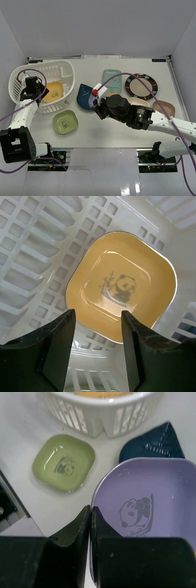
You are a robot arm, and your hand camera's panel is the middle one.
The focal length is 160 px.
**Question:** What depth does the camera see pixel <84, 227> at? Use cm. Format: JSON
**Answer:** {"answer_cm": 25.0}

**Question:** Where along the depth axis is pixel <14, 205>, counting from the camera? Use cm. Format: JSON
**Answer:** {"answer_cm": 22.0}

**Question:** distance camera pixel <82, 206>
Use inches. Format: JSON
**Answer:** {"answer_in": 9.4}

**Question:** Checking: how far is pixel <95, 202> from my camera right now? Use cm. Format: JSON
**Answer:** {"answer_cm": 24.3}

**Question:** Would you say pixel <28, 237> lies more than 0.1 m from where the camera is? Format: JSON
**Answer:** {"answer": true}

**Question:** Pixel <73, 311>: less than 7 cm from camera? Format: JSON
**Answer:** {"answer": false}

